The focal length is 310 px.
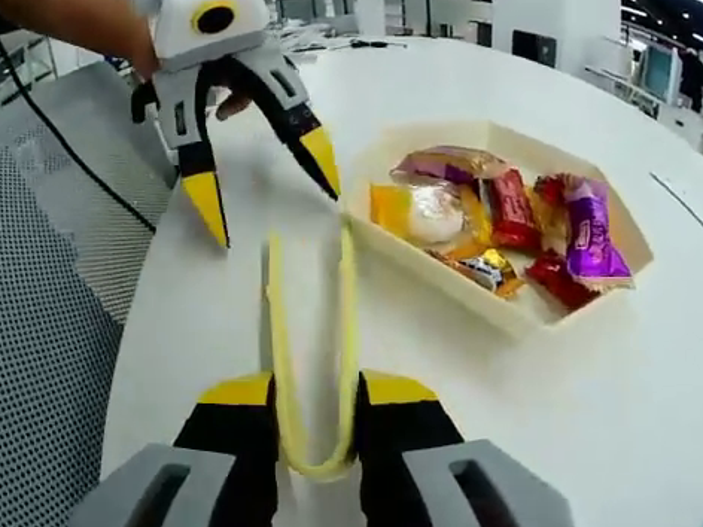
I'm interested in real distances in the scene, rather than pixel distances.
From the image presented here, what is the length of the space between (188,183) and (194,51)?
88 millimetres

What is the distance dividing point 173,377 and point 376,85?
1.725 feet

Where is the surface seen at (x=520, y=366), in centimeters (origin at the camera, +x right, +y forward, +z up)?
(8.0, 12.8, -5.0)

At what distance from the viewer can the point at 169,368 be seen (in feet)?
0.425

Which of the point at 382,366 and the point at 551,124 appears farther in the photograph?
the point at 551,124

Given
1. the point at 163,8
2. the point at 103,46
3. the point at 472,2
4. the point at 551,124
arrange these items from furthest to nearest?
the point at 472,2
the point at 551,124
the point at 103,46
the point at 163,8

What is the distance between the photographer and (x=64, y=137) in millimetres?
167

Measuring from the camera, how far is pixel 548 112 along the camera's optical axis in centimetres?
40.8

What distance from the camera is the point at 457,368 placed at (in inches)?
5.15

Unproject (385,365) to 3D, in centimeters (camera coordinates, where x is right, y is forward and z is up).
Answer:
(1.5, 13.4, -4.5)

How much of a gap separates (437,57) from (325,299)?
93.2 centimetres

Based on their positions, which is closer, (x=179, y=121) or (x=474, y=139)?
(x=179, y=121)

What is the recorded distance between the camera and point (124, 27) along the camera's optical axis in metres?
0.155

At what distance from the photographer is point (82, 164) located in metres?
0.179

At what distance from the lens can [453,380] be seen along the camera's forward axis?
0.127m

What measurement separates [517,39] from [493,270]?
2926 millimetres

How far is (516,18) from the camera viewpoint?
1.993 metres
